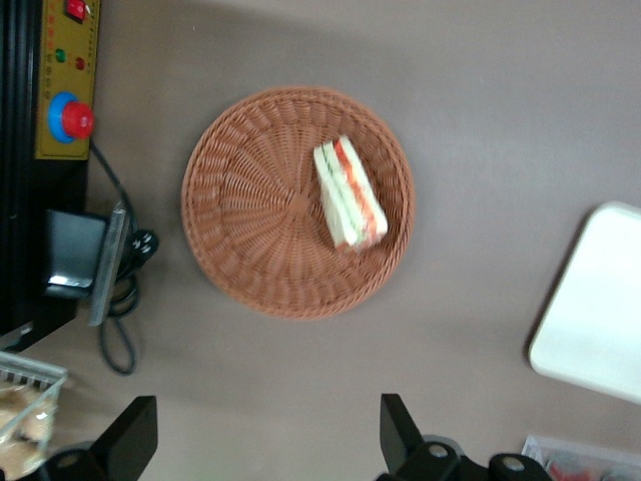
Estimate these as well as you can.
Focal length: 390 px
Input: Q: distance between the point at column 299, row 132 and the basket at column 296, row 199 (m)? A rough figure will do.
Output: 0.09 metres
Input: Give me the depth of the point at column 145, row 244. In m, please. A rough figure will do.
Output: 0.51 metres
Input: dist the point at column 25, row 229 to the point at column 149, row 381 (m)? A rough figure will do.
Output: 0.28 metres
Input: Say the depth of the point at column 238, row 367. In m, please. A rough figure will do.
Output: 0.58 metres
Input: What's the camera's distance to the basket at column 296, row 199 (m)? A rough figure will do.
Output: 0.51 metres
